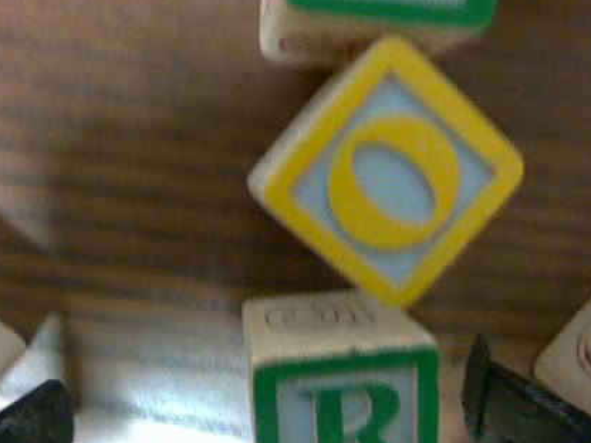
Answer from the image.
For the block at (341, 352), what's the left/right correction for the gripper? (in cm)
1.3 cm to the right
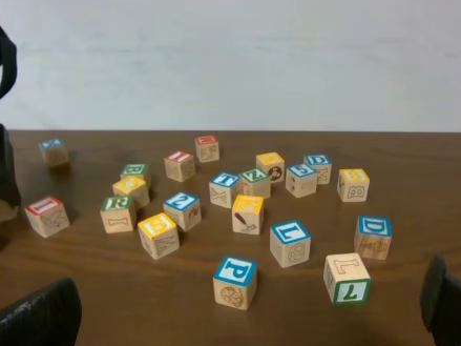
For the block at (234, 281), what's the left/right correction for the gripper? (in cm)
1.3 cm to the left
